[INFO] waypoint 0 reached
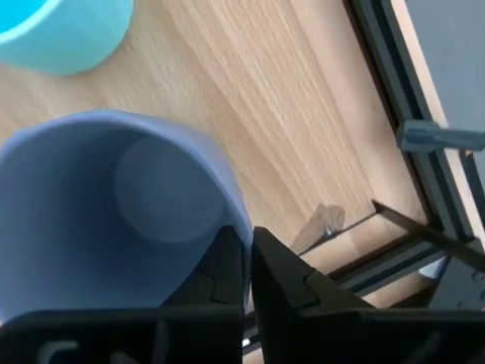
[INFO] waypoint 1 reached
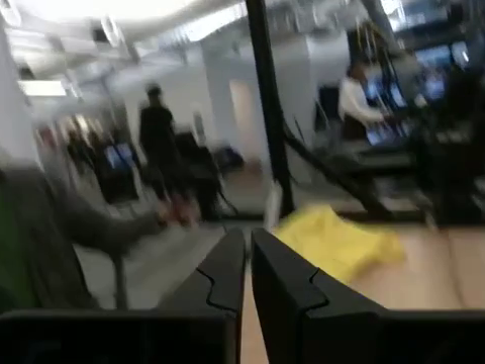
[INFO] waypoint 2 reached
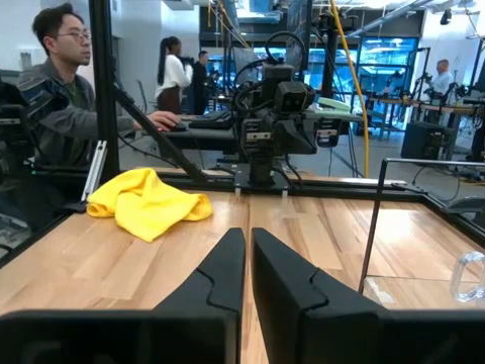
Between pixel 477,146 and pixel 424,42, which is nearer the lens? pixel 477,146
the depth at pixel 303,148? 53.7 centimetres
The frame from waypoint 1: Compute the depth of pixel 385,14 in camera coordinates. 387.2 centimetres
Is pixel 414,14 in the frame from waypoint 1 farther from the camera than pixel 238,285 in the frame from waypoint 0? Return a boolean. true
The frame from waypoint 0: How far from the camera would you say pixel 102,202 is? 15.3 centimetres
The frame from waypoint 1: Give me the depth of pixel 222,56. 478.2 centimetres
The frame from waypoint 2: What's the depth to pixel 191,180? 79.3 centimetres
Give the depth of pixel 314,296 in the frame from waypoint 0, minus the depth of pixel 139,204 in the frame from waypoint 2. -54.2 centimetres
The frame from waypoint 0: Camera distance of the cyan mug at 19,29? 9.5 centimetres
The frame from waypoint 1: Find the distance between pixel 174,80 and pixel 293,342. 508.6 centimetres
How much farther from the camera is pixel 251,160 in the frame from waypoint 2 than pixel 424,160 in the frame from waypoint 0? 51.1 centimetres
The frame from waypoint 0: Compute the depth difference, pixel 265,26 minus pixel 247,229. 10.2 centimetres
